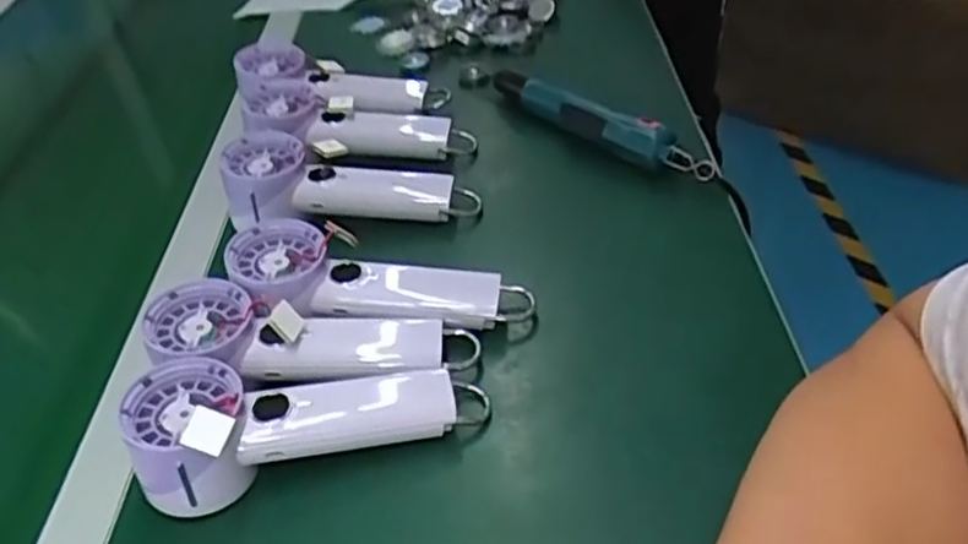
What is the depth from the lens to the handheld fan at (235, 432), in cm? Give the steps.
Opposite edges: (146, 500), (479, 388)
Actual size parallel to the image plane ≈ 19.6 cm
Apparent size = √((479 − 146)² + (500 − 388)²) = 351 px
Focal length ≈ 780 px
Depth = focal length × actual size ÷ apparent size = 780 × 19.6 ÷ 351 = 43.6 cm
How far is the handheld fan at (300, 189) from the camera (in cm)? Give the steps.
Opposite edges: (228, 205), (479, 195)
Actual size parallel to the image plane ≈ 19.6 cm
Apparent size = √((479 − 228)² + (205 − 195)²) = 251 px
Depth = focal length × actual size ÷ apparent size = 780 × 19.6 ÷ 251 = 60.9 cm
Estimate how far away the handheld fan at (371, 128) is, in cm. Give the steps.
Opposite edges: (244, 97), (471, 155)
Actual size parallel to the image plane ≈ 20.0 cm
Apparent size = √((471 − 244)² + (155 − 97)²) = 234 px
Depth = focal length × actual size ÷ apparent size = 780 × 20.0 ÷ 234 = 66.7 cm
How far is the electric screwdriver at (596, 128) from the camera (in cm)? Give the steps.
Opposite edges: (492, 78), (719, 173)
Actual size parallel to the image plane ≈ 20.5 cm
Apparent size = √((719 − 492)² + (173 − 78)²) = 246 px
Depth = focal length × actual size ÷ apparent size = 780 × 20.5 ÷ 246 = 65.0 cm
